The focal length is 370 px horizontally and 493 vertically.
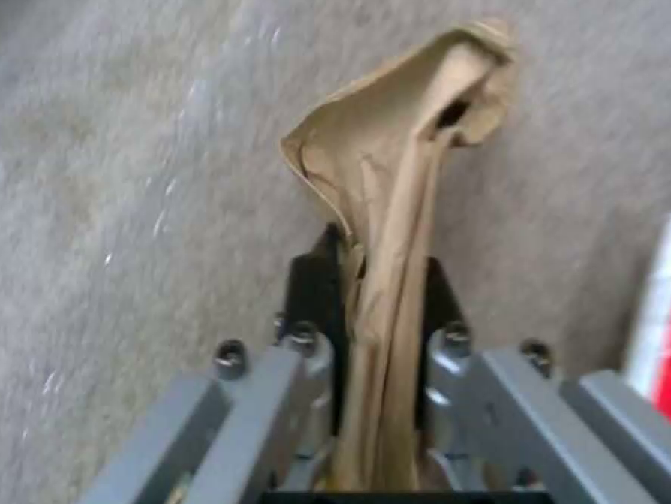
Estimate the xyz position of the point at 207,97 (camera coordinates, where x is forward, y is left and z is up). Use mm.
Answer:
(224, 79, 71)

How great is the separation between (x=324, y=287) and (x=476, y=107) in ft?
0.209

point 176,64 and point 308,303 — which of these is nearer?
point 308,303

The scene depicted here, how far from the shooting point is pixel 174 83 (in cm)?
23.3

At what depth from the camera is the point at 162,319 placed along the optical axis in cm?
18.5

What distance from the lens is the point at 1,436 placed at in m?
0.185

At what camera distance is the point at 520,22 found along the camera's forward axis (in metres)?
0.192

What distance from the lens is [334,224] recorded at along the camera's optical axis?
0.132 m

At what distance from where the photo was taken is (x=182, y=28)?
0.247 meters

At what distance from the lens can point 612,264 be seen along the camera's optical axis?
14.9 cm

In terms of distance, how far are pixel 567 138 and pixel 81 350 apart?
25.5cm

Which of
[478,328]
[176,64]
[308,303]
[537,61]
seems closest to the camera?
[308,303]

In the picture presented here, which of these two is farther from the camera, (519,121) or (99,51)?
(99,51)

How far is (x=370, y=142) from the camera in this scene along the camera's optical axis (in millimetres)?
130

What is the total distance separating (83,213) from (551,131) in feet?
0.849

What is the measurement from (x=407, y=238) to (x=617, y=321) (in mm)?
97

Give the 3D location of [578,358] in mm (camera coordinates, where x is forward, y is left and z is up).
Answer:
(142, -93, -31)
